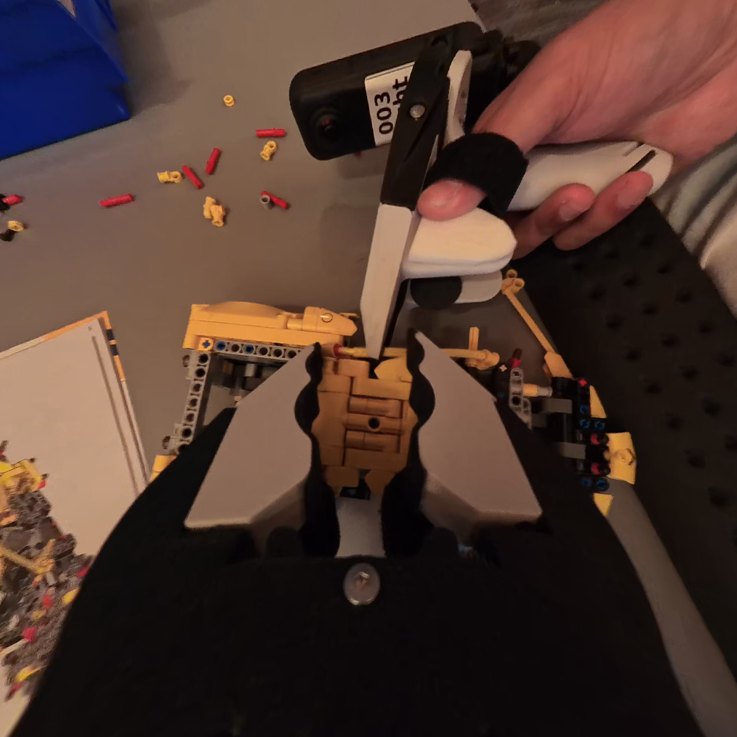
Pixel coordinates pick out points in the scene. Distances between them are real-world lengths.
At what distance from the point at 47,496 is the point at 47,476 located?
0.042ft

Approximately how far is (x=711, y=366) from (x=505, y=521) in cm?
21.4

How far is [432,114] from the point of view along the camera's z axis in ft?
0.413

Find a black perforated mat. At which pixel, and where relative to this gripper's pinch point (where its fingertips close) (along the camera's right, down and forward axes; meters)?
(638, 359), offset (0.163, 0.009, 0.034)

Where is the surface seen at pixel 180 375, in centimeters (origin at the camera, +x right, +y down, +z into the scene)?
(-13.1, 0.5, 21.6)

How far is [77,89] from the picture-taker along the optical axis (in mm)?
234

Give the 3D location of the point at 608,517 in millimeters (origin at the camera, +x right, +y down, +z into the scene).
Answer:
(144, 89, 185)

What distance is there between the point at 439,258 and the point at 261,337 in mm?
94

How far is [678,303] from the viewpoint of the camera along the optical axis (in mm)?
192

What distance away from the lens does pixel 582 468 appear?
17.2cm

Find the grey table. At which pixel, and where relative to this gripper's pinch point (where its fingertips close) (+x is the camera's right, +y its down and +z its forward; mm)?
[159, 259], offset (-160, -69, 84)

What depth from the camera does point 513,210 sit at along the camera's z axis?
17.1cm

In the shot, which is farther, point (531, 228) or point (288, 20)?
point (288, 20)

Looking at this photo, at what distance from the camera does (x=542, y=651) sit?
0.043m

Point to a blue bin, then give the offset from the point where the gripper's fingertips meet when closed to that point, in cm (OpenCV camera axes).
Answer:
[52,68], offset (-22.2, -19.6, 6.4)

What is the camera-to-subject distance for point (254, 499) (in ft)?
0.218

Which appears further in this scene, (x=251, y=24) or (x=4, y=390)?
(x=251, y=24)

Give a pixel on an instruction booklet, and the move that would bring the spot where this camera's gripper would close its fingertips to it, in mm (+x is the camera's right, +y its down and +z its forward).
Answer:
(60, 399), offset (-213, 36, 61)

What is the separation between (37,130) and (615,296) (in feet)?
1.480

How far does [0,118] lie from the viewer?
0.765 feet

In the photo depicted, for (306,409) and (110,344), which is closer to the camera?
(306,409)
